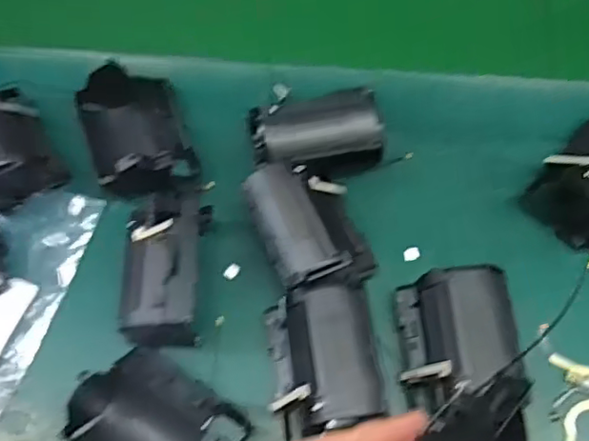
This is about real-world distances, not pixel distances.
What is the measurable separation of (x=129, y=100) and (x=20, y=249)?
0.11 m

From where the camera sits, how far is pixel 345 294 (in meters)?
0.28

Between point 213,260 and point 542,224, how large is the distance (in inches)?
6.97

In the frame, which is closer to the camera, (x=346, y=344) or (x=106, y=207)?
(x=346, y=344)

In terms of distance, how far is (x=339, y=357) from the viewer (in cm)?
26.4

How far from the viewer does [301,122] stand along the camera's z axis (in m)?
0.32

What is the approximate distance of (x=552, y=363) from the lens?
296 millimetres

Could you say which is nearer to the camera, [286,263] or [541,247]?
[286,263]

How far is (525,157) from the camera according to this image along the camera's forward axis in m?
0.34

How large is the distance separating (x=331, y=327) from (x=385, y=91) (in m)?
0.15

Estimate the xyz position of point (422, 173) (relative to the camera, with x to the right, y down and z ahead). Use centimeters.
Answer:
(7.2, -2.6, 34.3)

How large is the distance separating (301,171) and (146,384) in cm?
12.9

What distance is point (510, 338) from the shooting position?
10.64 inches

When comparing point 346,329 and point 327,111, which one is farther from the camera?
point 327,111

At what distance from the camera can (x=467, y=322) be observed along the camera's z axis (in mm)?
269

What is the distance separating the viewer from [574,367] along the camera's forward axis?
0.960 feet

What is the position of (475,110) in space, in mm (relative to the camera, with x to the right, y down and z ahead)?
(105, -64, 351)

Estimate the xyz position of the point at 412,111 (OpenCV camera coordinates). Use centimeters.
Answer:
(6.8, -6.3, 35.2)

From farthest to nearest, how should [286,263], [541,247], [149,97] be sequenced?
[149,97] → [541,247] → [286,263]

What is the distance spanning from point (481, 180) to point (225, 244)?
0.15m

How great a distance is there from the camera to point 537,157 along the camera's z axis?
0.34 metres

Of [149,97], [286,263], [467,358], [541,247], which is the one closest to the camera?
[467,358]

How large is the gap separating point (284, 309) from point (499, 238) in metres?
0.12
